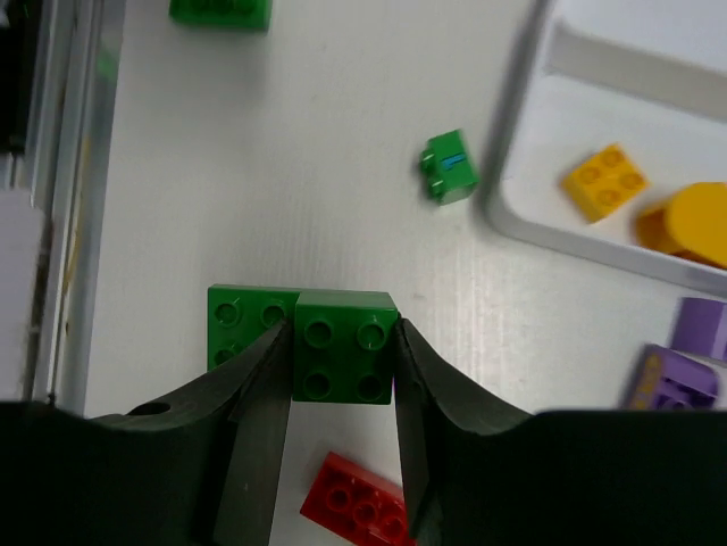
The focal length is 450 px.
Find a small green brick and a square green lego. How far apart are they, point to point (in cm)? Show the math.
Small green brick: pixel (256, 19), depth ~ 28.2 cm
Square green lego: pixel (344, 364), depth ~ 14.1 cm
Offset in the image plane ~ 20.3 cm
Depth offset = 28.2 - 14.1 = 14.1 cm
Straight-line distance = sqrt(offset in the image plane**2 + depth offset**2) = sqrt(20.3**2 + 14.1**2) = 24.7 cm
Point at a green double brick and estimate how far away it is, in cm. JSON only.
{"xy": [344, 327], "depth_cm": 13.8}
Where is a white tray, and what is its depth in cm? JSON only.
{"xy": [627, 73], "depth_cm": 25.3}
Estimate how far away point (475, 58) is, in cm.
28.0
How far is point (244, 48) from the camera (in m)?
0.291
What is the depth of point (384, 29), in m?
0.286
